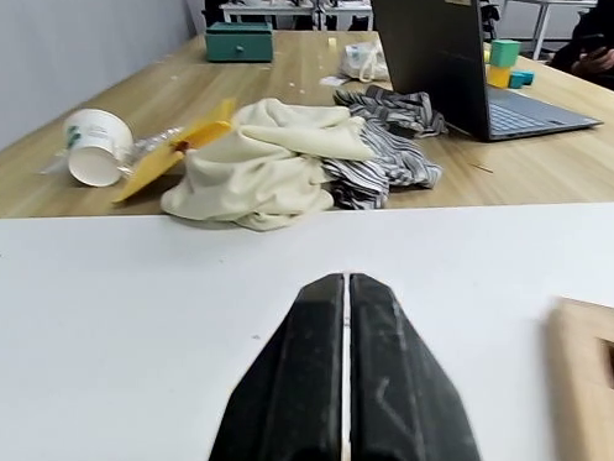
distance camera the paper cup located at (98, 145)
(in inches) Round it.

18 in

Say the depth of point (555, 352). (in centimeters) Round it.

22 cm

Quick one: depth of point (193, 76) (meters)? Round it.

0.93 m

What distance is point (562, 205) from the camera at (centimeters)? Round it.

38 cm

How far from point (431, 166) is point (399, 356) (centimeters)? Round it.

43 cm

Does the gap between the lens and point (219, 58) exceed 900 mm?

Yes

